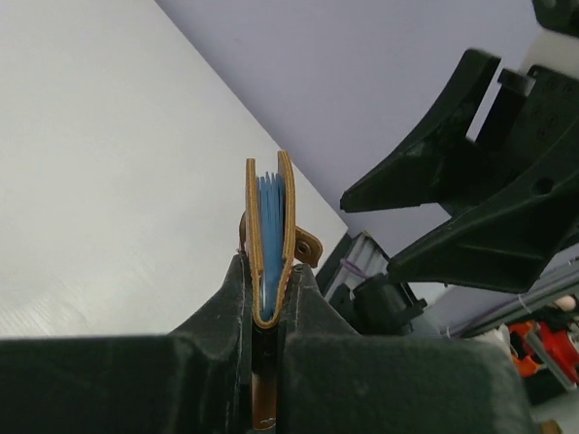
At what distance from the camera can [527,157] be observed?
7.92 inches

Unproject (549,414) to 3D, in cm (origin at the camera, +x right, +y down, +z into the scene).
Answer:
(176.1, 133.6, 248.8)

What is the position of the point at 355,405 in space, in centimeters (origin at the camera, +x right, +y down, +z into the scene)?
(0.5, 1.5, 3.0)

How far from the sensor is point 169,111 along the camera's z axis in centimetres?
62.4

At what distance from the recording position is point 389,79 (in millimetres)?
711

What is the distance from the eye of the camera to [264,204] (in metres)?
0.130

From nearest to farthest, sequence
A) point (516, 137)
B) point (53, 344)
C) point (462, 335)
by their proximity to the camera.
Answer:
point (53, 344), point (516, 137), point (462, 335)

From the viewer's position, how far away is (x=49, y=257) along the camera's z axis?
0.367m

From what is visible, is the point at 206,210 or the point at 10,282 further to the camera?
the point at 206,210

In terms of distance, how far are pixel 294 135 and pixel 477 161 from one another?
0.618 meters

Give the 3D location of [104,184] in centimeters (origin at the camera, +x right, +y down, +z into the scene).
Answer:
(-22.1, -3.8, 45.8)

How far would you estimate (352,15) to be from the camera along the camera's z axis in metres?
0.696

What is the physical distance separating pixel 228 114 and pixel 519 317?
72.7 centimetres

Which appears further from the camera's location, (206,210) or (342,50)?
(342,50)

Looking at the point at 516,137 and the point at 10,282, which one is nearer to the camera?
the point at 516,137

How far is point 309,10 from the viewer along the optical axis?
72.2cm

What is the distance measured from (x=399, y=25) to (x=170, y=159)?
0.463 metres

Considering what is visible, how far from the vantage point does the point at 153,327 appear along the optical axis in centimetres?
39.9

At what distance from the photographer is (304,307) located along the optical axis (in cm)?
9.4

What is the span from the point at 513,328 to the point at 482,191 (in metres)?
0.905

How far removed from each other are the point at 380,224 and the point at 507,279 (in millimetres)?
633

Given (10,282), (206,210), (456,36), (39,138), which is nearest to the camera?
(10,282)

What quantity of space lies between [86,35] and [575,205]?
0.673 meters
